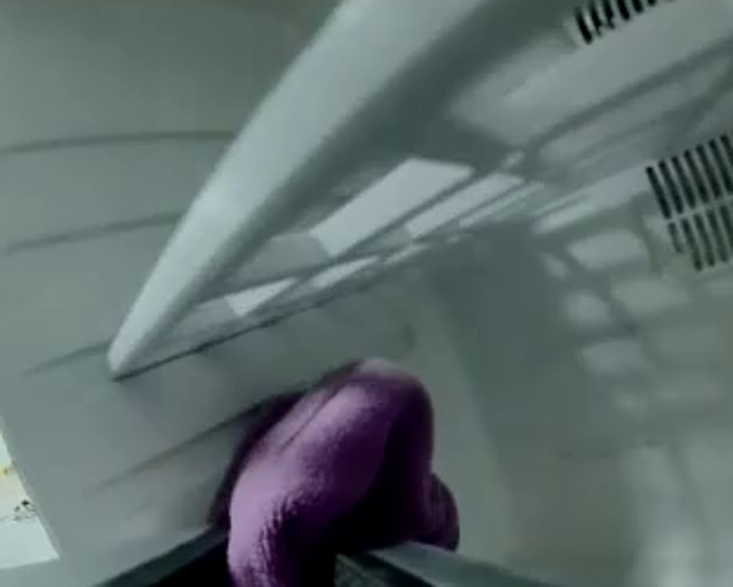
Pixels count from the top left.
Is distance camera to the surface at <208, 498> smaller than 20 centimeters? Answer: Yep
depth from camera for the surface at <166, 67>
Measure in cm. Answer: 15.0 centimeters
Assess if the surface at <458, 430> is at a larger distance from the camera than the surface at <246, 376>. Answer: Yep
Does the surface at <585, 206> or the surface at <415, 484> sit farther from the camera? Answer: The surface at <585, 206>
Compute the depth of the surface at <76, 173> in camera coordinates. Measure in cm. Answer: 10.4 centimeters
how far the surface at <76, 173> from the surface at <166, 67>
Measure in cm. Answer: 8.3 centimeters
